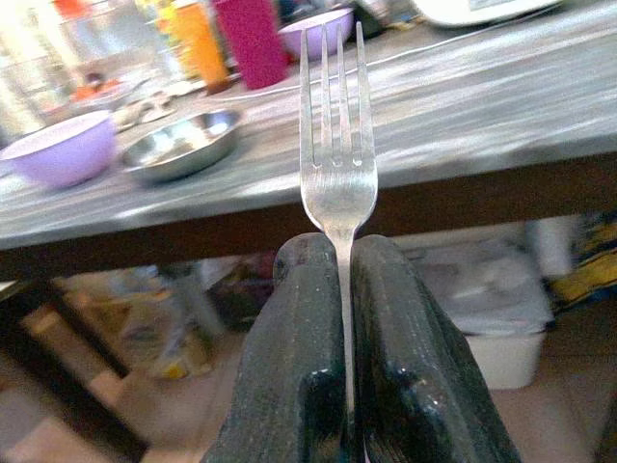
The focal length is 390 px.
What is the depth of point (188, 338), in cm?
108.0
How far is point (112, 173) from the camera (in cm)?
51.2
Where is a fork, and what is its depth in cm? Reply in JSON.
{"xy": [337, 177], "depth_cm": 11.8}
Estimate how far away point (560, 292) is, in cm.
85.2
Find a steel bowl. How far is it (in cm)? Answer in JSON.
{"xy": [157, 153], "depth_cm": 50.2}
